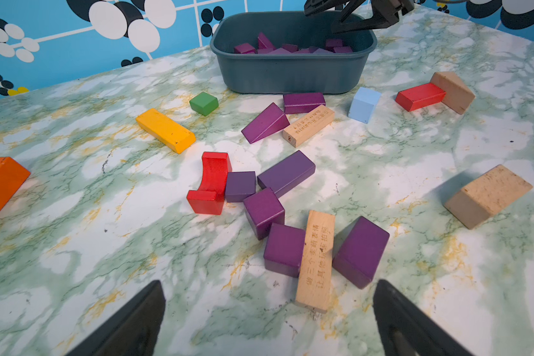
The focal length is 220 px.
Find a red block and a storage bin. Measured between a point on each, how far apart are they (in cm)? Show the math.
Red block: pixel (212, 181), depth ≈ 23.4 cm
Storage bin: pixel (289, 72), depth ≈ 31.1 cm
Offset in the image plane ≈ 16.9 cm
Depth offset = 31.1 − 23.4 = 7.7 cm
Total distance = √(offset in the image plane² + depth offset²) = √(16.9² + 7.7²) = 18.6 cm
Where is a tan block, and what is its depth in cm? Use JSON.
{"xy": [315, 262], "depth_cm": 18.0}
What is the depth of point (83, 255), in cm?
20.4
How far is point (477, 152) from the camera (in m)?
0.260
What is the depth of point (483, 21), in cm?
53.3
